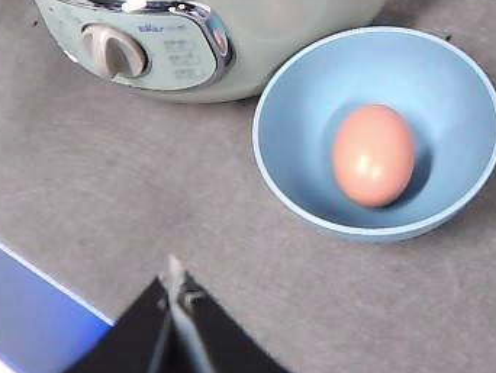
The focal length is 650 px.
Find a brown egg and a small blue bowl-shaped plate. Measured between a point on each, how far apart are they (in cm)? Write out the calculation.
Brown egg: at (374, 153), depth ≈ 34.0 cm
Small blue bowl-shaped plate: at (443, 96), depth ≈ 35.4 cm
Difference across the image ≈ 5.1 cm
Depth difference = 35.4 - 34.0 = 1.4 cm
Distance = √(difference across the image² + depth difference²) = √(5.1² + 1.4²) = 5.3 cm
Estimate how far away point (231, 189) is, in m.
0.398
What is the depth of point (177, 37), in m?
0.338
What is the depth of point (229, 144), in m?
0.412
